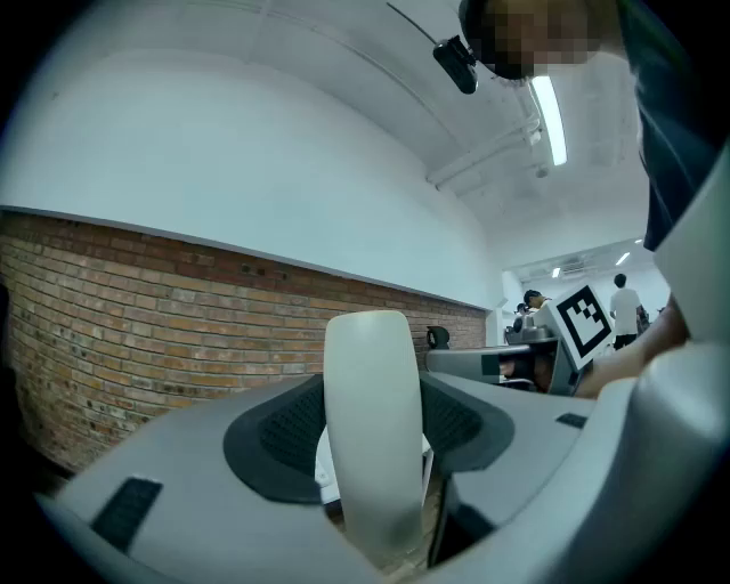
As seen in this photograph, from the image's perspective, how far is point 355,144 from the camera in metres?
1.105

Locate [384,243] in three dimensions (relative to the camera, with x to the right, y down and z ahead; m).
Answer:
(0.117, -0.317, 1.116)

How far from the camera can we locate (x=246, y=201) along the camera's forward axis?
62.7 centimetres

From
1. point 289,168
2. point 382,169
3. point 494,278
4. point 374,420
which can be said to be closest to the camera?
point 374,420

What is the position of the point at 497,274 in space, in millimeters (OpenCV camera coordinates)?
(2258, -294, 2567)

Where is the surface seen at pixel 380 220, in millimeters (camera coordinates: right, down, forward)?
(89, -483, 1125)

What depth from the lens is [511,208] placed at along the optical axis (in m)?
2.442

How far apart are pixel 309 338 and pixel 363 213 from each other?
0.810m

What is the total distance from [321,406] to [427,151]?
245.7cm

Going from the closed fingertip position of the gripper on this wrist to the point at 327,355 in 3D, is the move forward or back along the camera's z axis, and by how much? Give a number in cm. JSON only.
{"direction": "back", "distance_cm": 1.9}

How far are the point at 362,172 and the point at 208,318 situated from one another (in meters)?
1.276

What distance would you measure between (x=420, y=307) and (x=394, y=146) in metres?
1.633

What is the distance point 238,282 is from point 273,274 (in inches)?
6.65

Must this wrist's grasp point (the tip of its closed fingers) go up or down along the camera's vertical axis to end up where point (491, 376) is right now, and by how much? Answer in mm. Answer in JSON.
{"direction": "down", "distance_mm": 23}

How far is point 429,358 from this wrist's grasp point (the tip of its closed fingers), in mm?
85

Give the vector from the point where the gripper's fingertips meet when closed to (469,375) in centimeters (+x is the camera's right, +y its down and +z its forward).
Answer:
(8.7, 2.5, 2.8)

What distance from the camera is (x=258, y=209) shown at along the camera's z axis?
0.657 m

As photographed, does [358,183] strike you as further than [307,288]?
Yes

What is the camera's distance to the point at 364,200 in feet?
3.491

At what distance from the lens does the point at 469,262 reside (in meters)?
2.016

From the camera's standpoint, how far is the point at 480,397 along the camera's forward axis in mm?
51

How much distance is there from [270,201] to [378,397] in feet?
2.974

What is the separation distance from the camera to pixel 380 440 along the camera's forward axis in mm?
67

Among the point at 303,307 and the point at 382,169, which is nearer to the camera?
the point at 303,307

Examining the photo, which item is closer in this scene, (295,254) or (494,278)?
(295,254)

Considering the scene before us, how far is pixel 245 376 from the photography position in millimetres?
641

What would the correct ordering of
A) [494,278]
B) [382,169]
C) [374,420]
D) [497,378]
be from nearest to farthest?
[374,420] < [497,378] < [382,169] < [494,278]
